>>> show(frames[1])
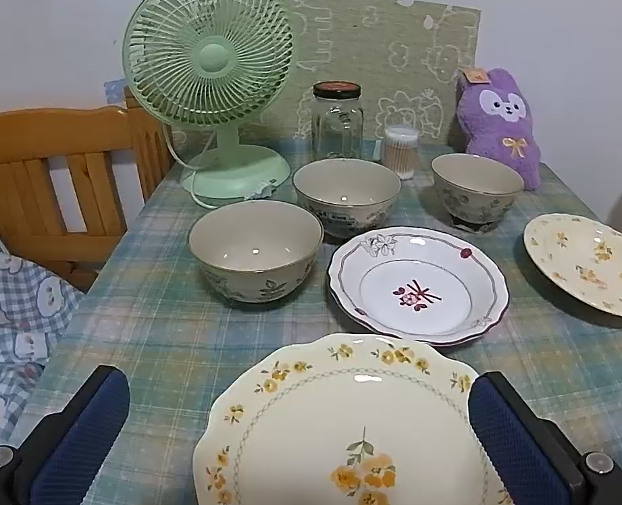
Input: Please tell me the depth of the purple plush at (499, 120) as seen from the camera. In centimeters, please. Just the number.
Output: 59.7
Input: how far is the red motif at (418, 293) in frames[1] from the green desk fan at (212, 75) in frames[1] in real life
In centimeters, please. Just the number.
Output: 33.3
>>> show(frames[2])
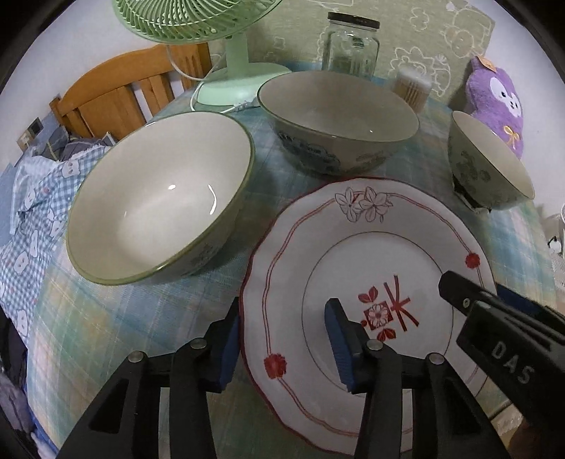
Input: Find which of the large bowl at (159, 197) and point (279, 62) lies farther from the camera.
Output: point (279, 62)
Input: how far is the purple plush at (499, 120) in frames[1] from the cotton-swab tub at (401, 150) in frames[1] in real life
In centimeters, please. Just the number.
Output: 17.6
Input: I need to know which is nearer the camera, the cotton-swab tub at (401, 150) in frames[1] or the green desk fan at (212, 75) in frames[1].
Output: green desk fan
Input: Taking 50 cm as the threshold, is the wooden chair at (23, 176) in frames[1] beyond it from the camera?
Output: yes
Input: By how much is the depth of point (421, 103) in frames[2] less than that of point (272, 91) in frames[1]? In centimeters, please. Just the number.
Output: 28.4
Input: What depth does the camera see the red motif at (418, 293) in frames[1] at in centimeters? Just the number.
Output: 40.3
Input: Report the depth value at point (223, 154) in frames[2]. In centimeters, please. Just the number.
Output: 11.8
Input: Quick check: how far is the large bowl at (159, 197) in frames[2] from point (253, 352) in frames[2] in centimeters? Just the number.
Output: 12.6
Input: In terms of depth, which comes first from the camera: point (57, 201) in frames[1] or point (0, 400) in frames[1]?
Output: point (0, 400) in frames[1]
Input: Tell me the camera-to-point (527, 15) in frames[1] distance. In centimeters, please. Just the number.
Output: 58.7
